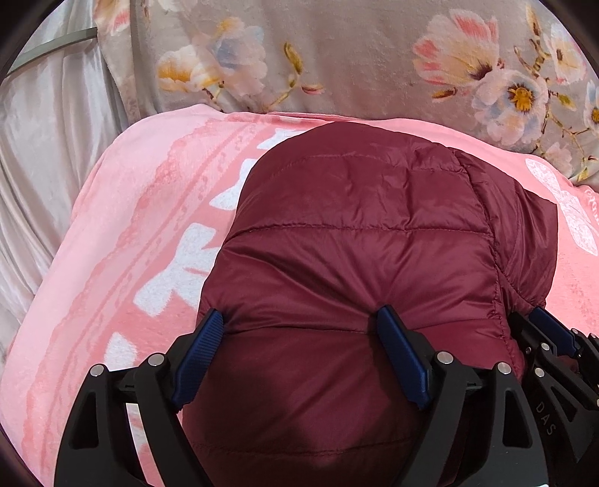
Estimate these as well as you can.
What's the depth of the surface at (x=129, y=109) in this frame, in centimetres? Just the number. 34.5
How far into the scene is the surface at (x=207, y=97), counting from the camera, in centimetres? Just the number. 41.2
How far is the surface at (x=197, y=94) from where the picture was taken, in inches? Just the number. 15.8
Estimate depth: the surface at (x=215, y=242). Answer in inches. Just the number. 9.2
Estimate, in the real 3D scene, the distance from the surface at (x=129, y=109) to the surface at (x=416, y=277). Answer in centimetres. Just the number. 61.2
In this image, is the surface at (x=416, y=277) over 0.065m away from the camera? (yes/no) yes
